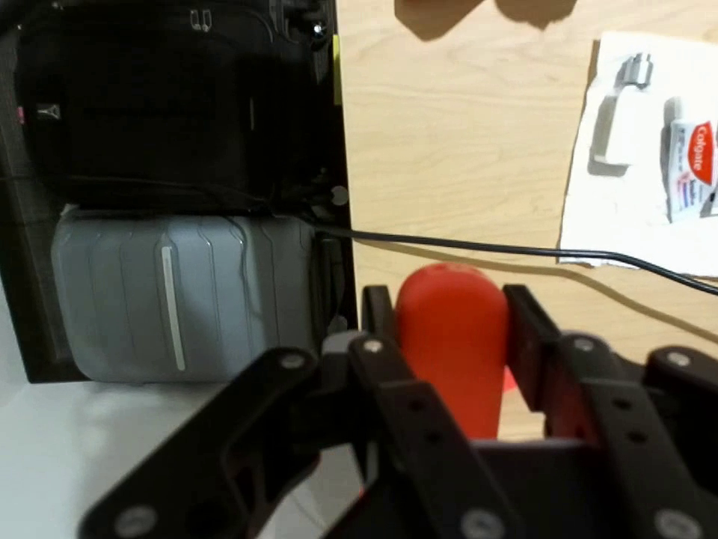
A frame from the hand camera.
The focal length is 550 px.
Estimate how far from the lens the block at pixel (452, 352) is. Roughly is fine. 0.16 m
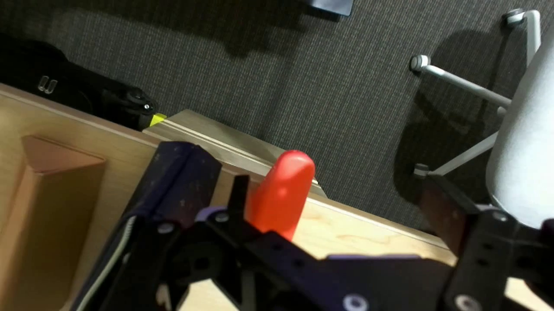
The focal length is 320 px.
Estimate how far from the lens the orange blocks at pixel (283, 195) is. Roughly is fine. 0.27 m
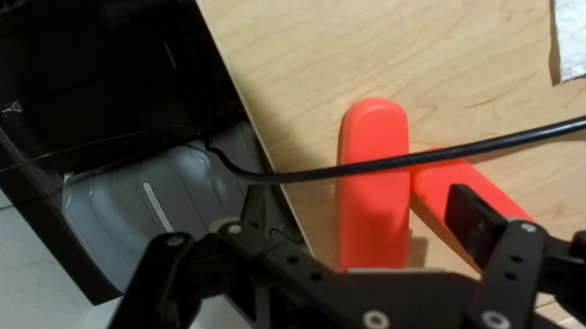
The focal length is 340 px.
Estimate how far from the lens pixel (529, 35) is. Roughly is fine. 0.18 m
